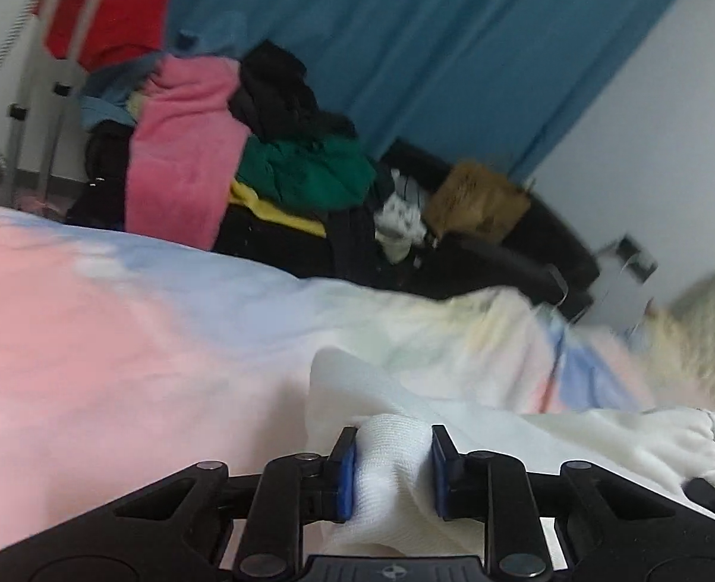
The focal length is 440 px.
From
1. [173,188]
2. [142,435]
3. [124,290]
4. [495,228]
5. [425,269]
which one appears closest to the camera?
[142,435]

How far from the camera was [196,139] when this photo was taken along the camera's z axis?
3.423 ft

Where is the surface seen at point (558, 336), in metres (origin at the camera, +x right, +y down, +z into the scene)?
(0.349, 0.076, 0.703)

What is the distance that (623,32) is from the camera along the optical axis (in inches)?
58.50

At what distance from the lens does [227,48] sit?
121.6 cm

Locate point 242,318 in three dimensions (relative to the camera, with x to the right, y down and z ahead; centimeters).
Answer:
(-12.5, 2.8, 46.2)

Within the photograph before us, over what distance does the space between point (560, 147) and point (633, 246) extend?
26.47 inches

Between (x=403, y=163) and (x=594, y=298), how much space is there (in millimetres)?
911

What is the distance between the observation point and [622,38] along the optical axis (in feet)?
4.904

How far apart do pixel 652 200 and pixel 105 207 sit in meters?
1.749

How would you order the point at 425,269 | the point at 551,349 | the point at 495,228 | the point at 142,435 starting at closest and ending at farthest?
the point at 142,435 → the point at 551,349 → the point at 425,269 → the point at 495,228

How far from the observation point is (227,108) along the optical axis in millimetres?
1161

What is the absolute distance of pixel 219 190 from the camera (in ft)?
3.287

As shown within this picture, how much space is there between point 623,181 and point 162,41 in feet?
5.479

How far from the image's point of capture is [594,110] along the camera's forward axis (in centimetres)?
165.1

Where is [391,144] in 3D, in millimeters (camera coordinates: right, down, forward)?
(128, -581, 1662)

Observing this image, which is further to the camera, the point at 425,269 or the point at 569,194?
the point at 569,194

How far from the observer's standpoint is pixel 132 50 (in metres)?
0.902

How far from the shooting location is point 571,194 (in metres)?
1.688

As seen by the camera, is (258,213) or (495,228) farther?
(495,228)

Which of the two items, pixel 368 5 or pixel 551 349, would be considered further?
pixel 368 5

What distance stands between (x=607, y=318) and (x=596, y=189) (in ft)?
1.831

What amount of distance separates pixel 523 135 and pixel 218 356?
1846 mm
